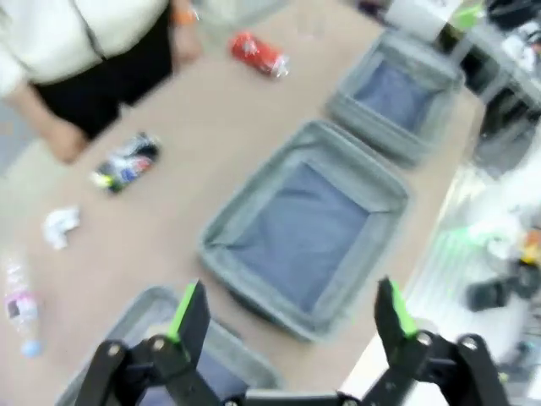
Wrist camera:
distance from camera to the point at column 79, row 216:
0.440 m
nearer to lens (the point at column 18, row 145 / the point at column 454, row 69):
The point at column 454, row 69
depth at the point at column 21, row 276:
0.380 m
measured distance the point at column 492, row 162 to the point at column 79, row 216:
2.314 m
